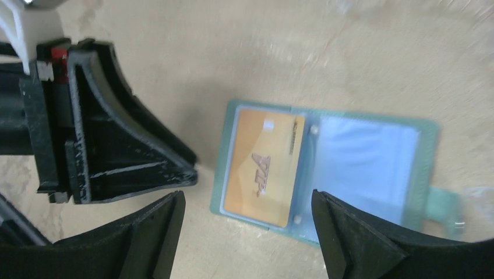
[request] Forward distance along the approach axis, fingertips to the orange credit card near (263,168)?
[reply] 50 millimeters ahead.
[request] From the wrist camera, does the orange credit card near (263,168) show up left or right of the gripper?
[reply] Pretty sure it's right.
